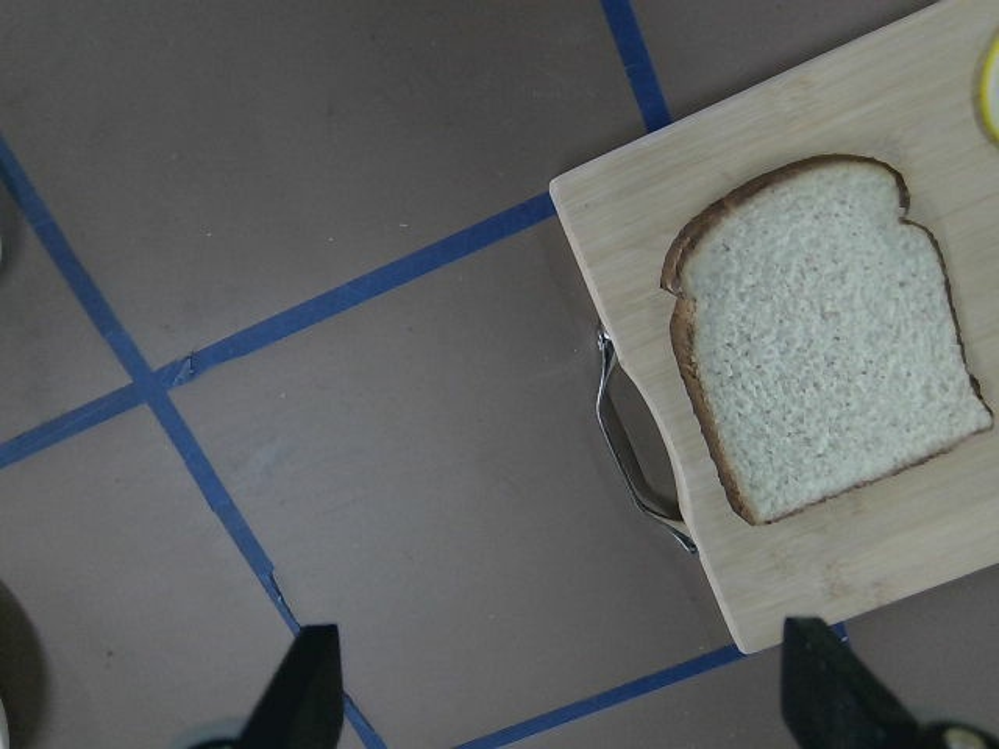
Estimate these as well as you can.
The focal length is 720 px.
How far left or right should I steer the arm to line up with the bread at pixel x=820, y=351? 0.113 m right
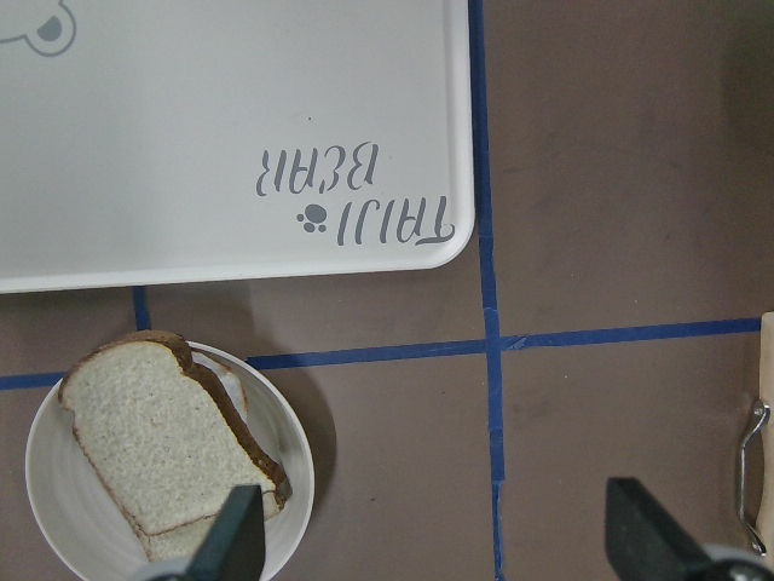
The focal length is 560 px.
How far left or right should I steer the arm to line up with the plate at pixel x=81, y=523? 0.237 m left
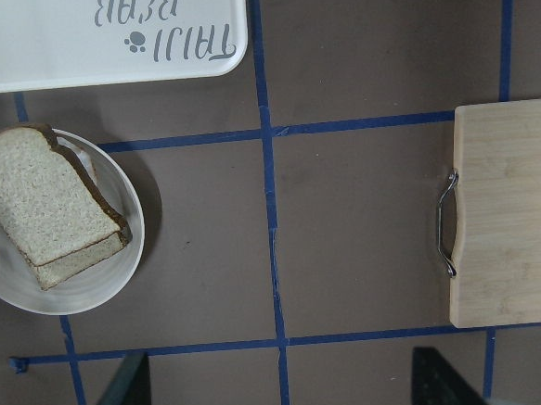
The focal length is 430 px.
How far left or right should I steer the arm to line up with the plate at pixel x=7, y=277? 0.272 m left
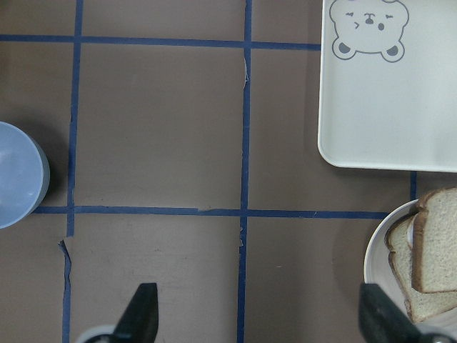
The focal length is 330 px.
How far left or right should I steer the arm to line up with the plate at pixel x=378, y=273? 0.198 m right
